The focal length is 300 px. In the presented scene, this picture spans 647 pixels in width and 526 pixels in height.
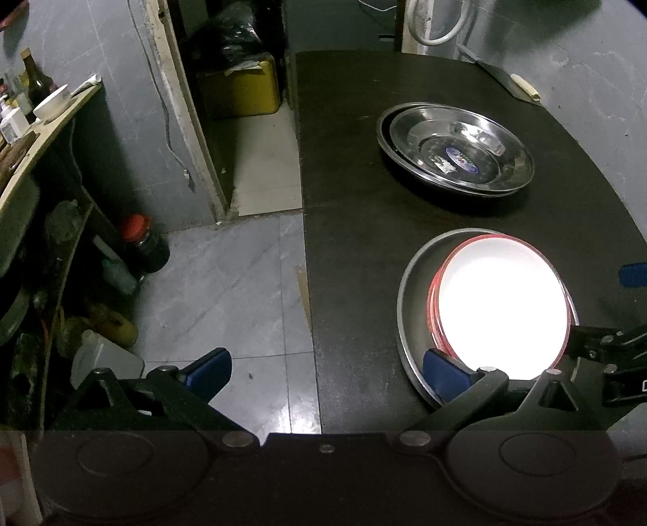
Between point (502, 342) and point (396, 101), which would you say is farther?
point (396, 101)

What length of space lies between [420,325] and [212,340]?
0.947 metres

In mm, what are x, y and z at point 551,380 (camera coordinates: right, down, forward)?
(75, 34, 77)

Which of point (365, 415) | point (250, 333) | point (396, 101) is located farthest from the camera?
point (250, 333)

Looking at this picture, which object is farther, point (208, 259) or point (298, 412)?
point (208, 259)

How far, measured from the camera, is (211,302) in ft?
3.439

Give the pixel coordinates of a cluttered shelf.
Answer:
[41,142]

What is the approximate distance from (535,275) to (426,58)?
57.3 cm

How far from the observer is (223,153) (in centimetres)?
145.2

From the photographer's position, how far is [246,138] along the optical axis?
1.517m

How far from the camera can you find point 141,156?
857 mm

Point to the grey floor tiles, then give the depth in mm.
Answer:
(227, 291), 1069 mm

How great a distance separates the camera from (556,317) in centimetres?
13.7

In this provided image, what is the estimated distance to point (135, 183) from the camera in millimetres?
944

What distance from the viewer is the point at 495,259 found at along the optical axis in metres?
0.157

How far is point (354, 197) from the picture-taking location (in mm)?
268

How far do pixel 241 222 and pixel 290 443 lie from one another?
1.259 m

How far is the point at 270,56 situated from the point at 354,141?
4.996ft

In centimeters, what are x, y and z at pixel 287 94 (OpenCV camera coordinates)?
(-24.8, -114.0, 161.7)
